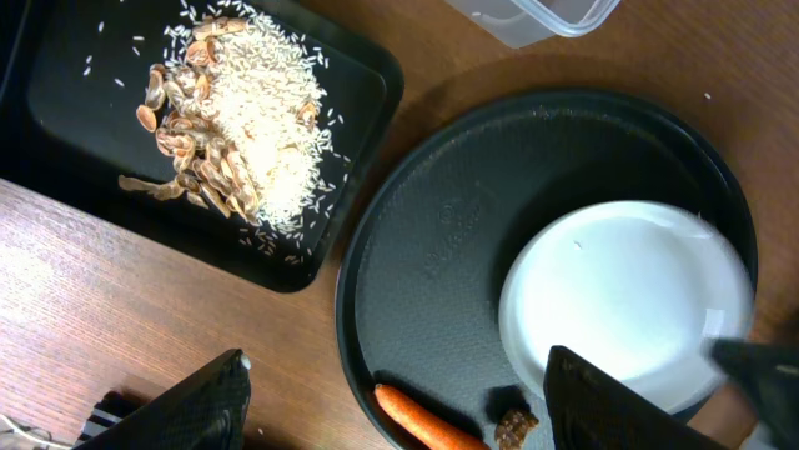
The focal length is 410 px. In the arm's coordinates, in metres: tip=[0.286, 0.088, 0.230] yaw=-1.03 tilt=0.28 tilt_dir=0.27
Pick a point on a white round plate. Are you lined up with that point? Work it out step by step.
White round plate: pixel (628, 286)
Spot straight below the gripper: (377, 214)
Gap right in the image: about 0.221 m
Gap up in the image: about -0.067 m
Image right, in the arm's axes = (cos(yaw), sin(yaw)) = (cos(-1.03), sin(-1.03)) = (0.515, -0.857)
Image up, in the arm's axes = (-sin(yaw), cos(yaw)) = (0.857, 0.515)
Move = gap right * image right + gap up * image up = 0.221 * (0.515, -0.857) + (-0.067) * (0.857, 0.515) = (0.056, -0.224) m
New position = tip + move = (0.286, 0.088) + (0.056, -0.224) = (0.342, -0.136) m
Length of the move = sqrt(0.056^2 + (-0.224)^2) = 0.231 m
Lined up (within 0.02 m)? 0.231 >= 0.02, so no
